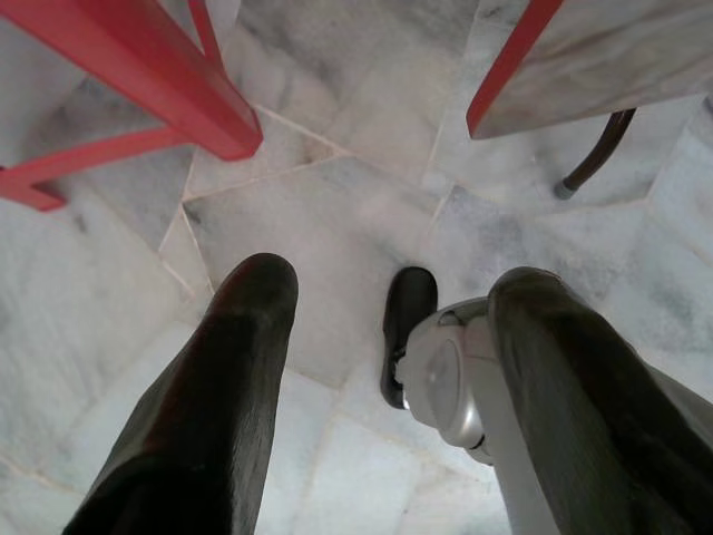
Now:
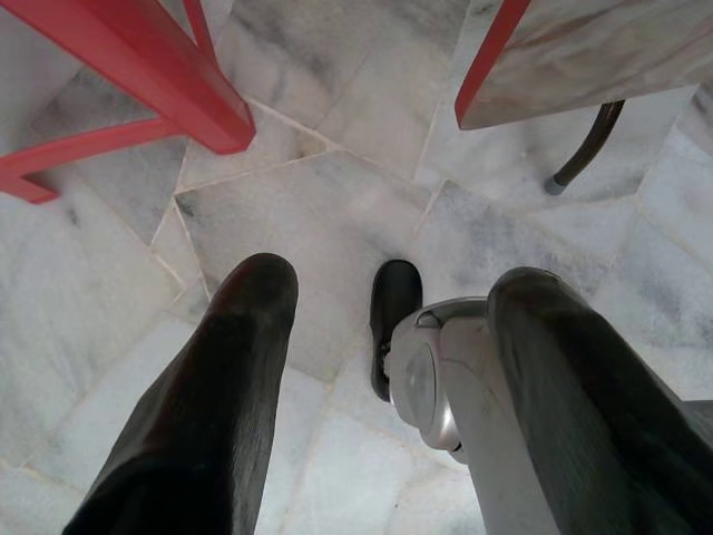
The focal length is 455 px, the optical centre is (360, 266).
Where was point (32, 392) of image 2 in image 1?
[42, 399]
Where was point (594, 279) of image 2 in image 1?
[604, 283]
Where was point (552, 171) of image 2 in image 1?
[561, 175]
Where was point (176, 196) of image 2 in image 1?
[184, 203]
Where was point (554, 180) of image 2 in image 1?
[563, 184]
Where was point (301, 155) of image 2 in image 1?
[308, 161]
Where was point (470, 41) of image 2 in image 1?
[478, 45]
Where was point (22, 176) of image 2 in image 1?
[31, 185]
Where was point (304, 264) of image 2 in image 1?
[312, 270]
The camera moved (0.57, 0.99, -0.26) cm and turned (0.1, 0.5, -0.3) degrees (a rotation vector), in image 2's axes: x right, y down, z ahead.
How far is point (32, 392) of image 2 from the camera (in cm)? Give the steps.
In image 1: (42, 399)
Lens distortion: small
Without the rotation = (42, 399) rotated by (-0.1, -0.5, 0.3) degrees = (35, 399)
Shift in y = 399 - 392 = 7 px, too small to triangulate
Depth by eye ~ 65.4 cm
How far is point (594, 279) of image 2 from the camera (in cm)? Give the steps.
In image 1: (604, 283)
Lens distortion: small
Without the rotation = (604, 283) rotated by (-0.1, -0.5, 0.3) degrees = (599, 285)
Shift in y = 285 - 279 = 6 px, too small to triangulate
Depth by eye ~ 65.9 cm
